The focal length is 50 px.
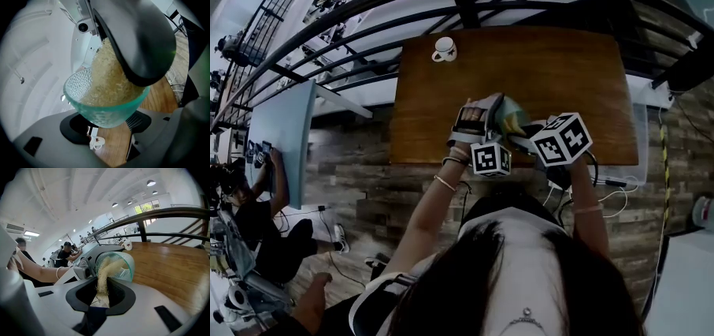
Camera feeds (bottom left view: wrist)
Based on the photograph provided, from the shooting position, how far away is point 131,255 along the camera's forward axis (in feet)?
1.459

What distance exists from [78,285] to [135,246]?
59.4cm

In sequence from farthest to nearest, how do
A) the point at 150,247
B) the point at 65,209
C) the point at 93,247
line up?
the point at 65,209 > the point at 93,247 > the point at 150,247

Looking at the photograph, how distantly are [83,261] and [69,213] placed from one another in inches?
166.25

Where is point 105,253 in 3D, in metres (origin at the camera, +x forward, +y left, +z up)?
(0.126, -0.002, -0.003)

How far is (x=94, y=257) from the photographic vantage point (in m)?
0.130

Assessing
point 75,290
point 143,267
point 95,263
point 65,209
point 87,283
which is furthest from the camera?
point 65,209

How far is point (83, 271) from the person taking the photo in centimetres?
9.7

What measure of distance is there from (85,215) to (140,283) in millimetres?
4593

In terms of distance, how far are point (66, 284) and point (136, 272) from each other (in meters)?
0.367

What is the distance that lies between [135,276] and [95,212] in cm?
480.7

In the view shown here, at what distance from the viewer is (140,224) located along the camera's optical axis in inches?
18.04

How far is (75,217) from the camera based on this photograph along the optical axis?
2922mm

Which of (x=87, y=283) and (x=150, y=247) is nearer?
(x=87, y=283)

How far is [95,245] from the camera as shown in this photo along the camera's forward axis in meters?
1.387

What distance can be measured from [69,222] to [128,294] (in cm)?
443.7

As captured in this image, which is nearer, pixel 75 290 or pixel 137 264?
pixel 75 290

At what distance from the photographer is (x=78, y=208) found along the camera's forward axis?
260.5cm

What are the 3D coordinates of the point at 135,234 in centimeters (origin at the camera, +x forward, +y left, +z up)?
(60.5, -39.8, 22.3)

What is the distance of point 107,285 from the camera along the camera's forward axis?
0.088 m

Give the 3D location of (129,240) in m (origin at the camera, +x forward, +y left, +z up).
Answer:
(0.482, -0.241, 0.109)

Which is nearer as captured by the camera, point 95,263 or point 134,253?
point 95,263
